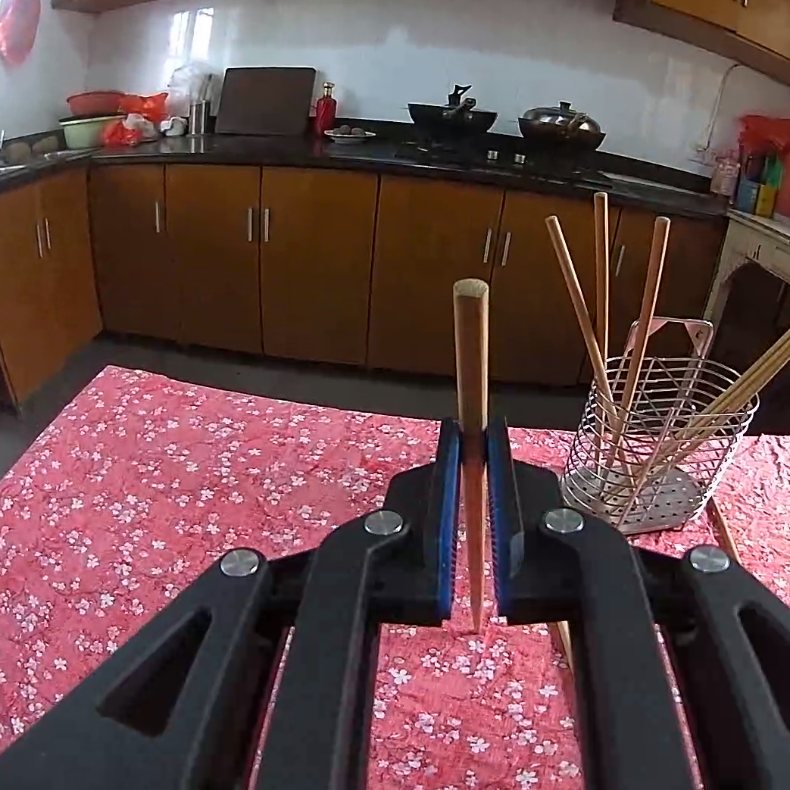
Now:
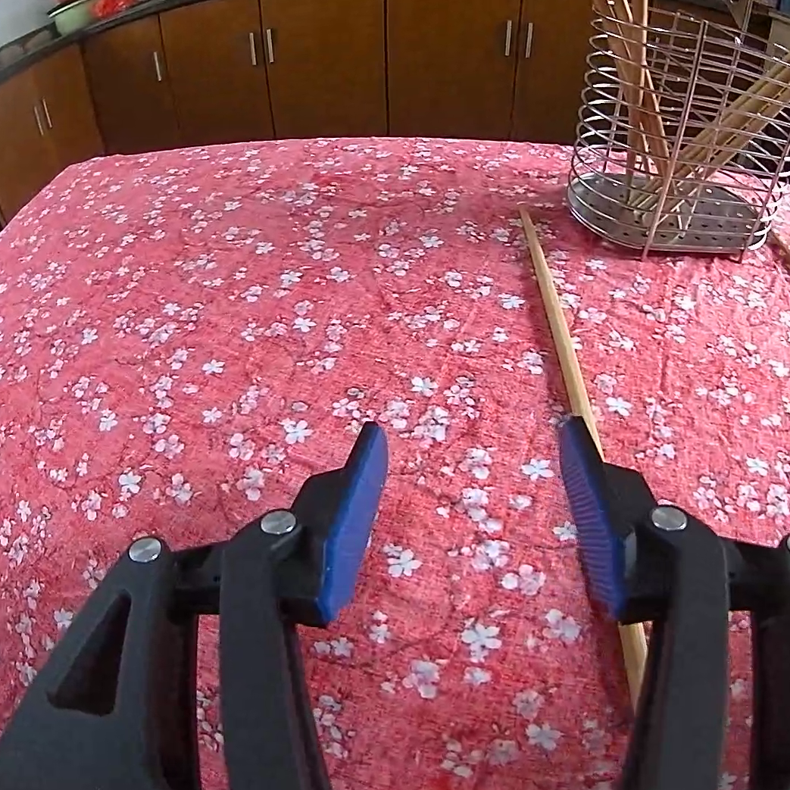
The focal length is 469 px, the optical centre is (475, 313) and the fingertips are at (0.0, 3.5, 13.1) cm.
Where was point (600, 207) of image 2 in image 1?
[582, 502]
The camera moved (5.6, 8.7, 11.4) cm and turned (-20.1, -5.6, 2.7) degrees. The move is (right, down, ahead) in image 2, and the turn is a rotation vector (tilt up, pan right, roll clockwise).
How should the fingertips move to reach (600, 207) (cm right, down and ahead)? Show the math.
Match in image 1: (582, 502)
Lens distortion: too large to triangulate
Estimated depth ≈ 27.8 cm
Right of the camera ≈ 7.7 cm
Down from the camera ≈ -6.6 cm
From the fingertips = (right, down, depth) - fingertips = (7.7, -6.6, 27.8) - (0.0, 3.5, 13.1) = (7.7, -10.1, 14.7) cm
Would closing now pinch that exact spot? no
